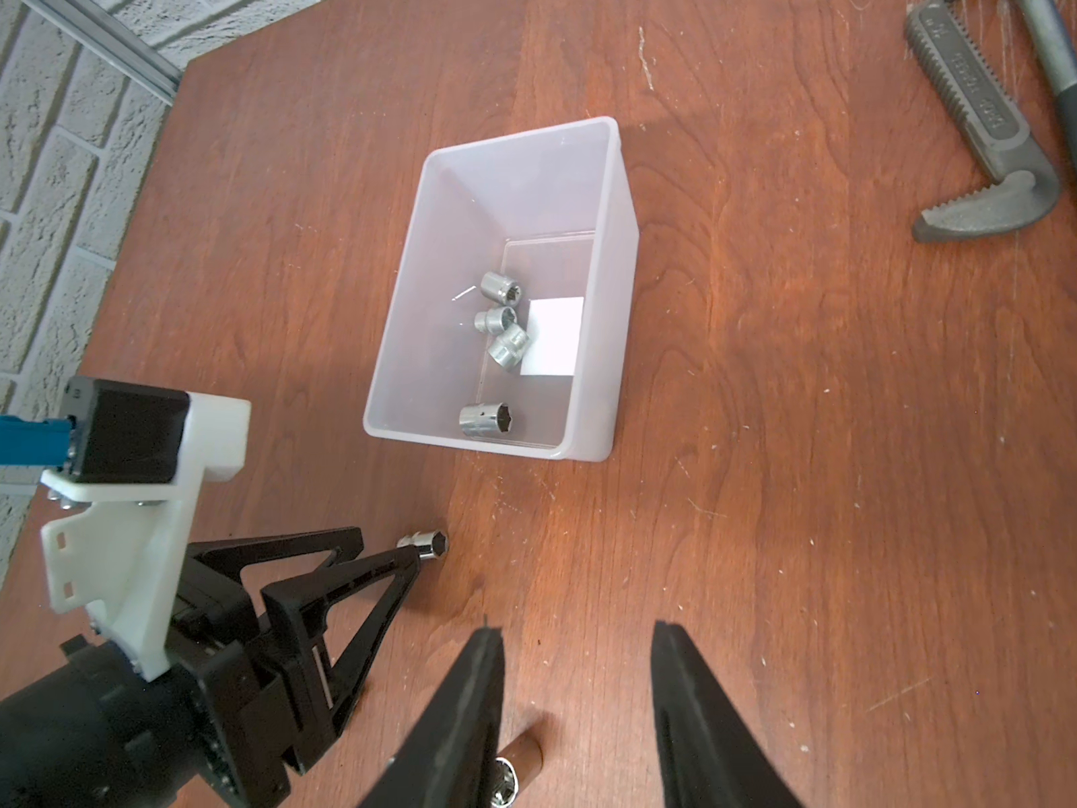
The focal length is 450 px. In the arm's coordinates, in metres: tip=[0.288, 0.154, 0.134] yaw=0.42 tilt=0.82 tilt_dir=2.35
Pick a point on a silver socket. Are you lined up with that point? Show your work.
Silver socket: pixel (483, 419)
Spot straight below the gripper: (683, 594)
Error right in the picture ≈ -0.102 m
Error up in the picture ≈ 0.082 m
Picture right, in the arm's axes = (cos(yaw), sin(yaw)) = (cos(0.42), sin(0.42)) = (0.913, 0.408)
Picture up, in the arm's axes = (-sin(yaw), cos(yaw)) = (-0.408, 0.913)
Move = error right × picture right + error up × picture up = -0.102 × (0.913, 0.408) + 0.082 × (-0.408, 0.913) = (-0.127, 0.033) m
New position = tip + move = (0.288, 0.154) + (-0.127, 0.033) = (0.161, 0.187) m
Length of the move = √((-0.127)² + 0.033²) = 0.131 m
Lined up (within 0.02 m)? 0.131 ≥ 0.02, so no
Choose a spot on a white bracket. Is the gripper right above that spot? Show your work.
White bracket: pixel (115, 551)
Spot straight below the gripper: (683, 594)
Error right in the picture ≈ -0.167 m
Error up in the picture ≈ 0.016 m
Picture right, in the arm's axes = (cos(yaw), sin(yaw)) = (cos(0.42), sin(0.42)) = (0.913, 0.408)
Picture up, in the arm's axes = (-sin(yaw), cos(yaw)) = (-0.408, 0.913)
Move = error right × picture right + error up × picture up = -0.167 × (0.913, 0.408) + 0.016 × (-0.408, 0.913) = (-0.159, -0.054) m
New position = tip + move = (0.288, 0.154) + (-0.159, -0.054) = (0.129, 0.100) m
Length of the move = √((-0.159)² + (-0.054)²) = 0.168 m
Lined up (within 0.02 m)? 0.168 ≥ 0.02, so no
